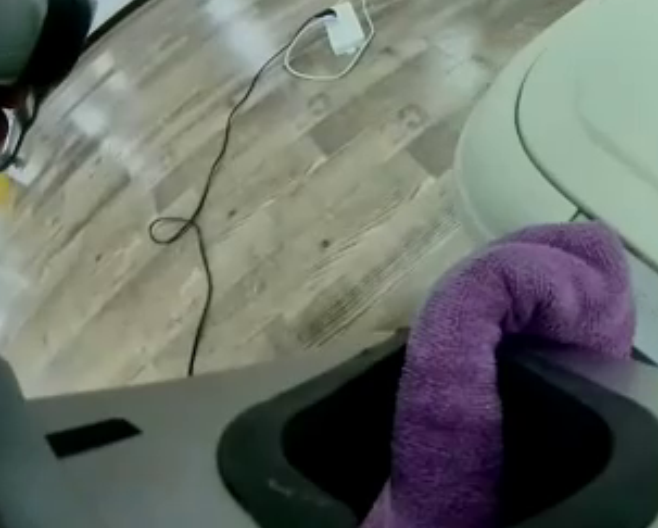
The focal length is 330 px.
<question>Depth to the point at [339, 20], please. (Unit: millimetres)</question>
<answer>About 765 millimetres.</answer>
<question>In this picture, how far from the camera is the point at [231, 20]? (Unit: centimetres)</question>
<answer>Estimated at 104.8 centimetres.</answer>
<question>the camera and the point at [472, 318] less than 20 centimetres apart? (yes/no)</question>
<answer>Yes.</answer>
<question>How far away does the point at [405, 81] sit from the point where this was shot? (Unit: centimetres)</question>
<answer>It's 64.5 centimetres away.</answer>
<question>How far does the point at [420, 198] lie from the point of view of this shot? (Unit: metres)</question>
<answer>Somewhere near 0.552 metres.</answer>
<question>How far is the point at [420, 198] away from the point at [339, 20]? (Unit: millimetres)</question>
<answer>Somewhere around 608 millimetres.</answer>
